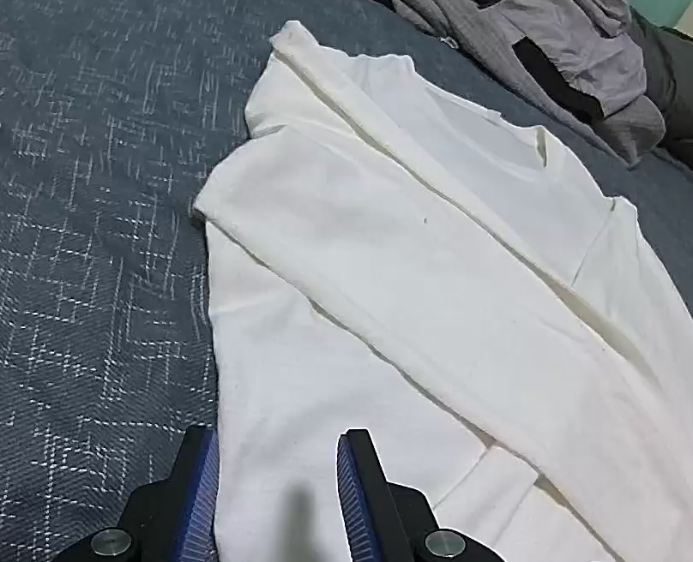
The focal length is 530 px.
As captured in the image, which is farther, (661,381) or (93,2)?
(661,381)

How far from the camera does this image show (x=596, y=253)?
0.397 meters

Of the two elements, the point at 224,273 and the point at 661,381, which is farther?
the point at 661,381

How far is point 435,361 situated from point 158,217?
0.123 m

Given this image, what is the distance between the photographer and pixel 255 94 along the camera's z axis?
27.1 cm

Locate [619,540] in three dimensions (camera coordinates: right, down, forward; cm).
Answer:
(13.9, 12.4, 21.2)

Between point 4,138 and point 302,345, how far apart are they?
14.3cm

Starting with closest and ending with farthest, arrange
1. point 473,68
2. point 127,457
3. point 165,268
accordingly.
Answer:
point 127,457 → point 165,268 → point 473,68

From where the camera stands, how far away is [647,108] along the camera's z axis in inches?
27.11

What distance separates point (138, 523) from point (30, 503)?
53 mm

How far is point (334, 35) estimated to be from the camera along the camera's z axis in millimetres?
430

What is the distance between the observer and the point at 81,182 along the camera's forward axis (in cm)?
17.9

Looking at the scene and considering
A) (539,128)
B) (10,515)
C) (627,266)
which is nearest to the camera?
(10,515)

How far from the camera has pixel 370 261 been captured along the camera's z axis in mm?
222

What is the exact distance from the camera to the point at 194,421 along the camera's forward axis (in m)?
0.147

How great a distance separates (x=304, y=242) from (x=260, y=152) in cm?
4.4

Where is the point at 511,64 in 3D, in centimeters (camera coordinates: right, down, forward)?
(22.2, -28.1, 62.7)

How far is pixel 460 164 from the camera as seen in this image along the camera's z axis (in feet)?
1.174

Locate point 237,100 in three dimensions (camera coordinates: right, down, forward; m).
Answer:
(-0.058, -0.099, 0.272)

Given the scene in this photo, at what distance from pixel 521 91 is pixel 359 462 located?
636 millimetres

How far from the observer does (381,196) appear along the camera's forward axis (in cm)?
25.0

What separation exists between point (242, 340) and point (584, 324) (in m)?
0.222

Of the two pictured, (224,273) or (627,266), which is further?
(627,266)
